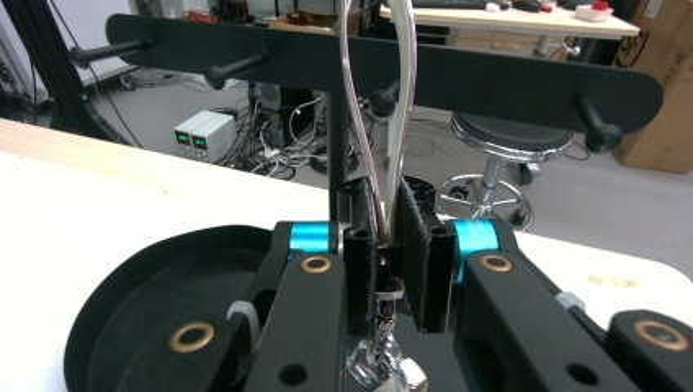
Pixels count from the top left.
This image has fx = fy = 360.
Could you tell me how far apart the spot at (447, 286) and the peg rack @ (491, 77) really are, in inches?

3.8 inches.

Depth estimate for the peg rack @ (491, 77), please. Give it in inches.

5.5 inches.

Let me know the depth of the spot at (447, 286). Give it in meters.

0.079 meters.

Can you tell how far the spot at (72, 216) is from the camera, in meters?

0.334 meters.

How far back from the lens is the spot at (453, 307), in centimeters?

8.2 centimeters.

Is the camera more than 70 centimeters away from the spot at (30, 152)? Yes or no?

No.

